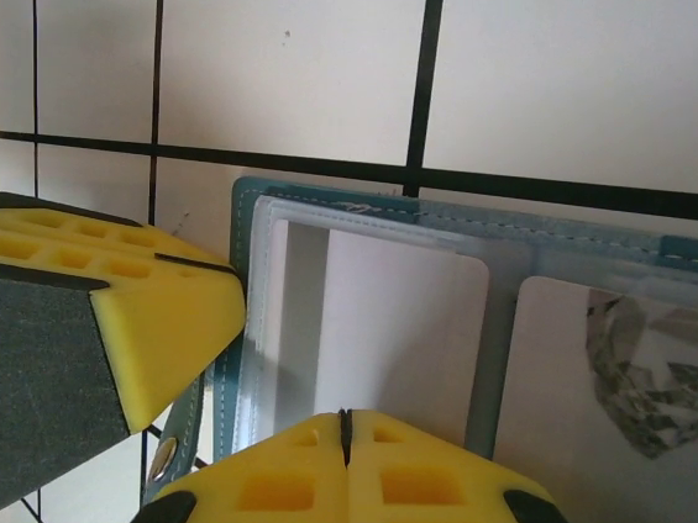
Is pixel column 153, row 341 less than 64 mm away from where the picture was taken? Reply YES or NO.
NO.
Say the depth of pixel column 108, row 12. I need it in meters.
0.172 m.
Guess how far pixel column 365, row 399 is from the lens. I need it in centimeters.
10.4 cm.
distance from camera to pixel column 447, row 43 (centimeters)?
9.6 cm.
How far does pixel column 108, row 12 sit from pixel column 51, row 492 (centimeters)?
22.9 cm.
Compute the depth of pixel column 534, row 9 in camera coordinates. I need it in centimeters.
8.6 cm.
